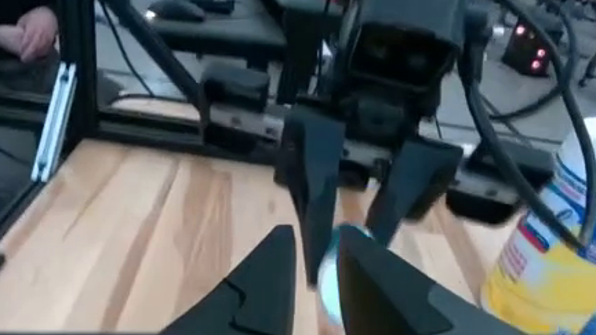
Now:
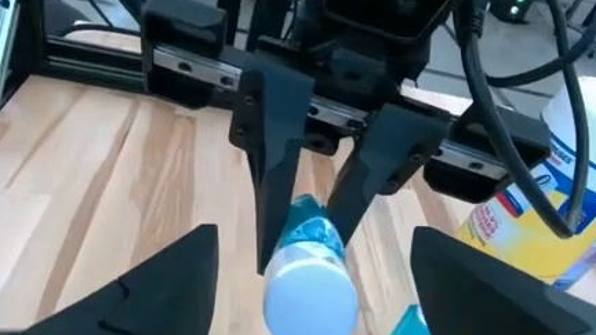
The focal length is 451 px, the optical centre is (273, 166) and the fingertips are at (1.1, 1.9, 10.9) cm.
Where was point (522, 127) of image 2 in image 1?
[528, 157]
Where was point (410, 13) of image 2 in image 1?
[421, 68]
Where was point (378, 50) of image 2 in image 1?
[397, 98]
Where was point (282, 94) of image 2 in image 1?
[319, 138]
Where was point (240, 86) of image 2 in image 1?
[284, 134]
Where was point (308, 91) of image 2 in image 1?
[341, 135]
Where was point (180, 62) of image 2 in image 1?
[231, 117]
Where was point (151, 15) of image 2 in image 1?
[208, 79]
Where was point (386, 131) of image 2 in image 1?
[409, 164]
